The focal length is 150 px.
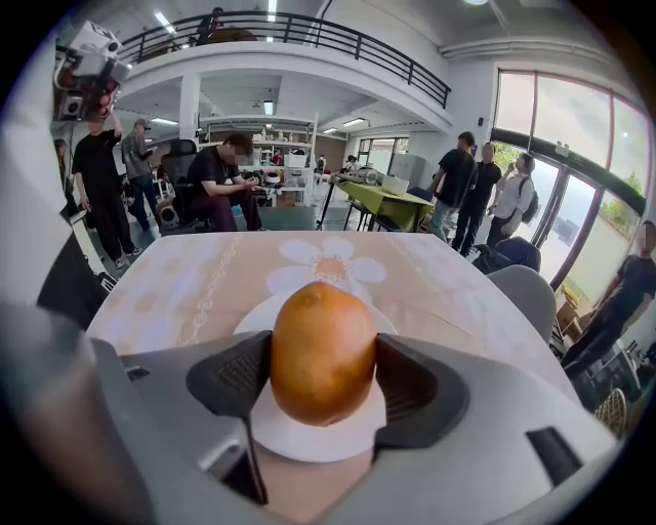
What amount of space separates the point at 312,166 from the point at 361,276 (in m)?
2.88

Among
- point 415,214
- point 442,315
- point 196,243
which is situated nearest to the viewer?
point 442,315

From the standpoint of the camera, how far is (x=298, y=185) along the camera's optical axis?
108.63 inches

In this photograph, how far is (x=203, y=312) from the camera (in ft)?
0.45

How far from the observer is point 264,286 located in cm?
18.1

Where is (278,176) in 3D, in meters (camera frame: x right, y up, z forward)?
(-0.907, 1.496, 2.531)

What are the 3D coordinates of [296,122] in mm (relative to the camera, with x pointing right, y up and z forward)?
(-584, 2526, 2266)

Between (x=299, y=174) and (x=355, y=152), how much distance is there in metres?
4.27

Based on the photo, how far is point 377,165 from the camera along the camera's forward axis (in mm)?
5156

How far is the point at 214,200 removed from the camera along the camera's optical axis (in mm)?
1052

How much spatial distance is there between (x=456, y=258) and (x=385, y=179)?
1.12 metres

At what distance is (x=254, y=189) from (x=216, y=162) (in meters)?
0.42

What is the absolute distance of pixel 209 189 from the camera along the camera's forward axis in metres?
1.03

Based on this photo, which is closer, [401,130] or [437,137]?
[437,137]

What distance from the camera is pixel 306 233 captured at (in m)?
0.31

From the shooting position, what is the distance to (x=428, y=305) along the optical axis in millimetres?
183

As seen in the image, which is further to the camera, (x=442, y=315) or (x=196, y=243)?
(x=196, y=243)
